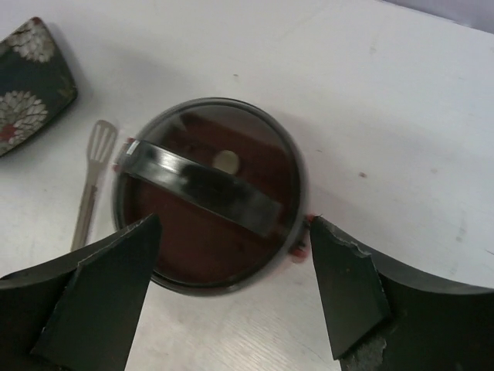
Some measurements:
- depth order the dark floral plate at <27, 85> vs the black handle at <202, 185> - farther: the dark floral plate
